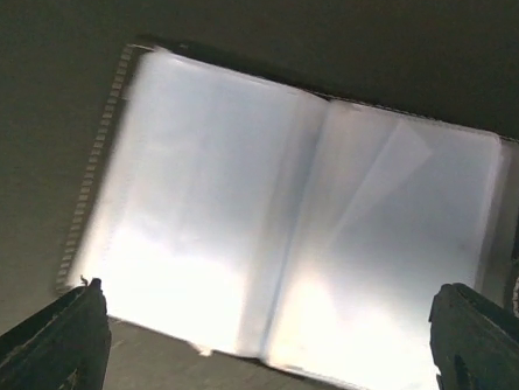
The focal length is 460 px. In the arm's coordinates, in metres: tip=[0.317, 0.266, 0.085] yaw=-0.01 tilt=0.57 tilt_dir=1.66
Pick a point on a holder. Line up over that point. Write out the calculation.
Holder: pixel (297, 230)
Going straight down, the gripper lands at: (282, 264)
Offset right in the picture ≈ 0.005 m
Offset up in the picture ≈ 0.012 m
Picture right, in the arm's axes = (cos(yaw), sin(yaw)) = (cos(-0.01), sin(-0.01)) = (1.000, -0.010)
Picture up, in the arm's axes = (-sin(yaw), cos(yaw)) = (0.010, 1.000)
Move = offset right * picture right + offset up * picture up = 0.005 * (1.000, -0.010) + 0.012 * (0.010, 1.000) = (0.005, 0.012) m
Target = tip + move = (0.317, 0.266) + (0.005, 0.012) = (0.322, 0.278) m
Length of the move = sqrt(0.005^2 + 0.012^2) = 0.013 m
Lined up to begin with (within 0.02 m)? 0.013 < 0.02, so yes
